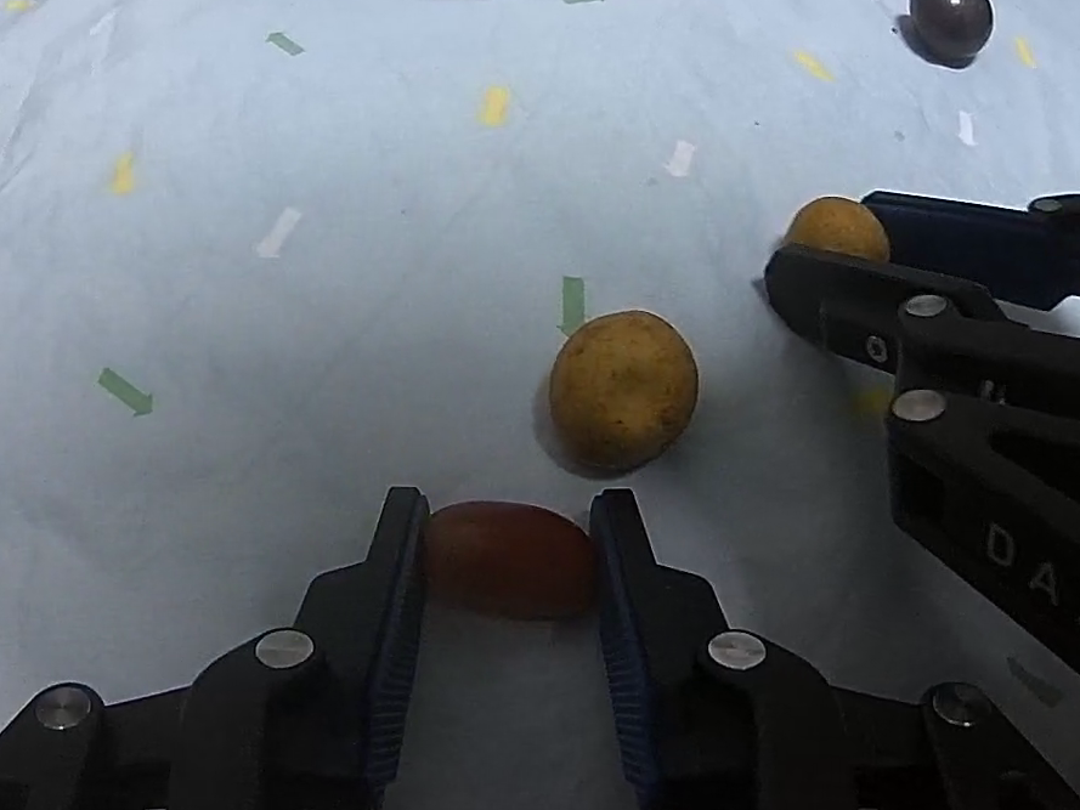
Q: Would a 1 cm slot accommodate the larger speckled yellow-brown fruit at (x=622, y=392) widthwise?
A. No
B. Yes
A: A
Q: Guess how far the light-blue patterned cloth is from the lens.
A. 16.5 cm
B. 26.7 cm
C. 69.5 cm
D. 43.0 cm
A: A
Q: please estimate depth for the larger speckled yellow-brown fruit at (x=622, y=392)
A. 8.3 cm
B. 12.1 cm
A: B
Q: How far does the camera sit from the small oblong red tomato-like fruit at (x=493, y=556)?
A. 20.5 cm
B. 10.8 cm
A: B
